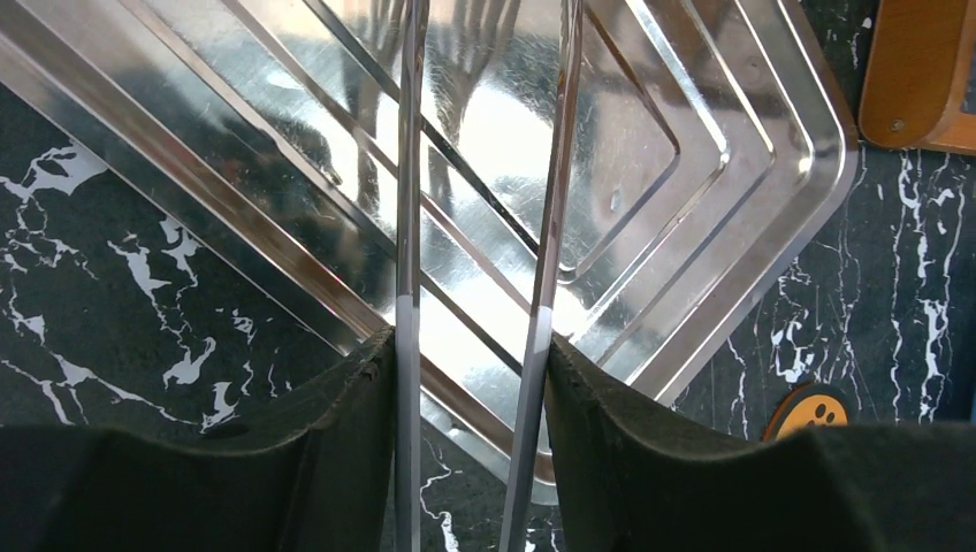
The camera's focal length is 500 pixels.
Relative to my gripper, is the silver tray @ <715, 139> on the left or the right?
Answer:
I'm going with right.
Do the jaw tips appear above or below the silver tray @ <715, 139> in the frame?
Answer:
In the frame, the jaw tips are below the silver tray @ <715, 139>.
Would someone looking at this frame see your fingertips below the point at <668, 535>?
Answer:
No.
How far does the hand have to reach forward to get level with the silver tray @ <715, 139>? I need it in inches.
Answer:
Roughly 5.0 in.
